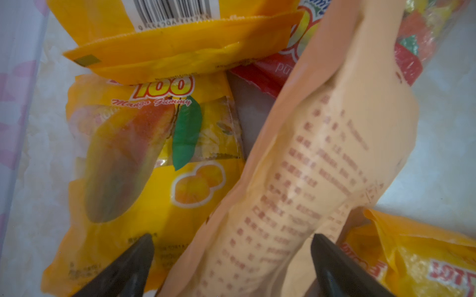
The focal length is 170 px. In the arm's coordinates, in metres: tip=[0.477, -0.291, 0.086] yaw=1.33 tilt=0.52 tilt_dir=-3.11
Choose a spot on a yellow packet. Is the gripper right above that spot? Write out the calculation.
Yellow packet: pixel (147, 40)
Where the gripper would land: (240, 206)
Offset right in the image ≈ -0.043 m
Offset up in the image ≈ 0.105 m
Image right, in the arm's axes = (cos(yaw), sin(yaw)) = (cos(1.33), sin(1.33)) = (0.238, 0.971)
Image up, in the arm's axes = (-sin(yaw), cos(yaw)) = (-0.971, 0.238)
Move = offset right * image right + offset up * image up = -0.043 * (0.238, 0.971) + 0.105 * (-0.971, 0.238) = (-0.112, -0.017) m
New position = tip + move = (0.477, -0.291) + (-0.112, -0.017) = (0.365, -0.308) m
Length of the move = sqrt((-0.112)^2 + (-0.017)^2) = 0.113 m
Lined up (within 0.02 m)? 0.113 >= 0.02, so no
